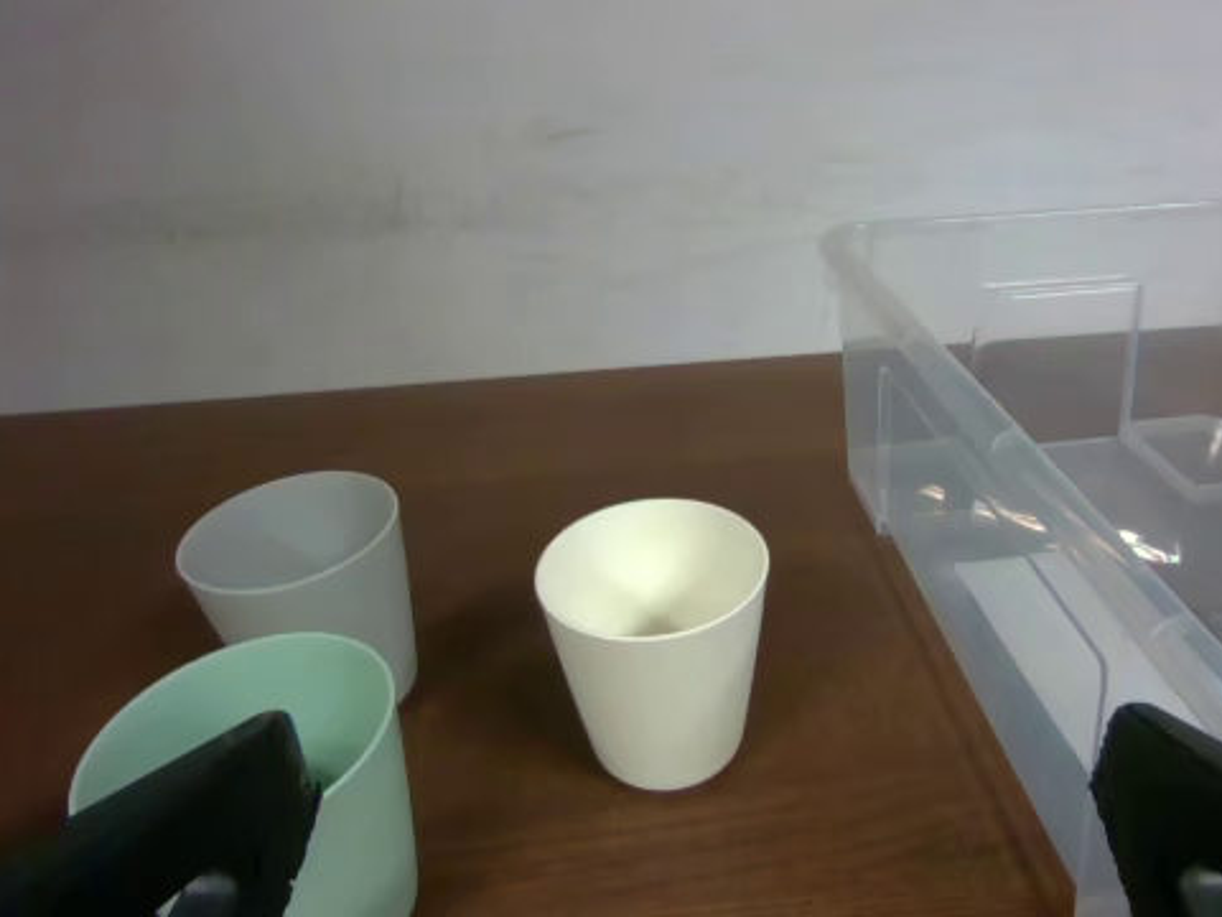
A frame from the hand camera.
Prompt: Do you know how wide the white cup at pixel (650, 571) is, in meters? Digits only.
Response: 0.064

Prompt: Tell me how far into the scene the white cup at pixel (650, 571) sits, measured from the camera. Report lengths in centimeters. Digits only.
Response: 31.5

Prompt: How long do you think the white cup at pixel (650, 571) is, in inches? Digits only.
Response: 4.0

